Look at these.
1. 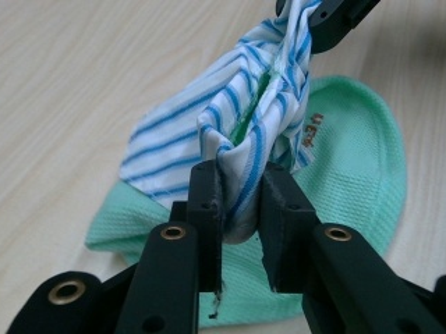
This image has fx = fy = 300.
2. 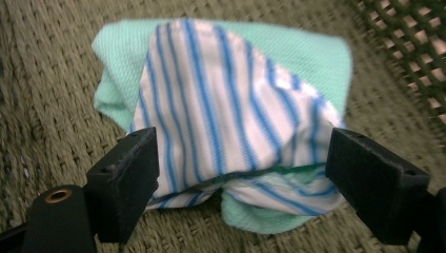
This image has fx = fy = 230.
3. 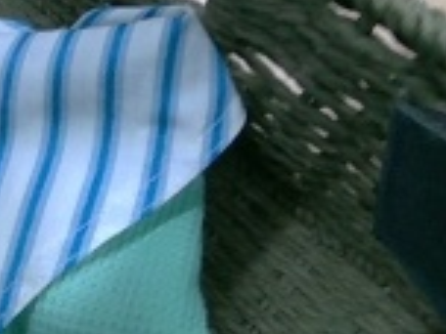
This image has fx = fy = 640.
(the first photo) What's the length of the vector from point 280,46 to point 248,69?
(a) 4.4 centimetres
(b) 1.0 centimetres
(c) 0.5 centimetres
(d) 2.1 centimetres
d

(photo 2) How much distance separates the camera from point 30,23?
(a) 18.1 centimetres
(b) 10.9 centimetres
a

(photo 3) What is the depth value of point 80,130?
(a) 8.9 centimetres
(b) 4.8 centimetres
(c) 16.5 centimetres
c

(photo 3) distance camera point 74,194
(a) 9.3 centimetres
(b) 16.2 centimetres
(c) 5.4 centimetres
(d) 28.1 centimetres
b

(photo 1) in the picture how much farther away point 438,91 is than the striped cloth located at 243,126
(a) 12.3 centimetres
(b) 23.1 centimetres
a

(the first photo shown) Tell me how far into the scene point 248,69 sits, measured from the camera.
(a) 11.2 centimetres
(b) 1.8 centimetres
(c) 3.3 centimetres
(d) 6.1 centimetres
a

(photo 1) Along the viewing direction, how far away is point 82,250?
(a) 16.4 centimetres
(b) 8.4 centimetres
a

